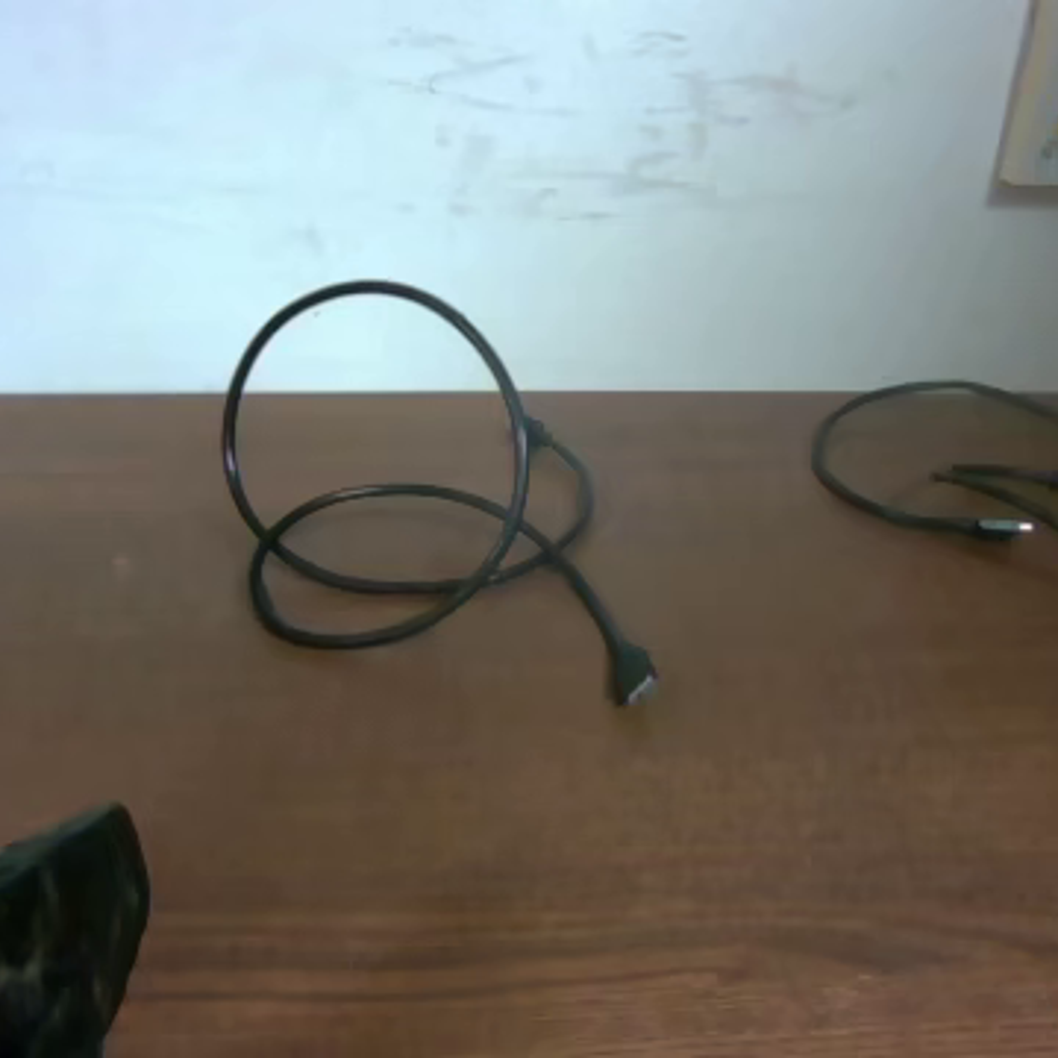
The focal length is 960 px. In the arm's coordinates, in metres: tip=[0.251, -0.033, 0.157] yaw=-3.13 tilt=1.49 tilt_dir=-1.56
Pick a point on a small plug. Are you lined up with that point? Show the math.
Small plug: at (633, 671)
Where the gripper would land, going straight down: below the image
Gap right in the image ≈ 0.012 m
Gap up in the image ≈ 0.234 m
Image right, in the arm's axes = (cos(yaw), sin(yaw)) = (cos(-3.13), sin(-3.13)) = (-1.000, -0.012)
Image up, in the arm's axes = (-sin(yaw), cos(yaw)) = (0.012, -1.000)
Move = gap right · image right + gap up · image up = 0.012 · (-1.000, -0.012) + 0.234 · (0.012, -1.000) = (-0.009, -0.234) m
Goal = tip + move = (0.251, -0.033) + (-0.009, -0.234) = (0.242, -0.267) m
Distance to move = √((-0.009)² + (-0.234)²) = 0.234 m
Lined up (within 0.02 m)? 0.234 ≥ 0.02, so no
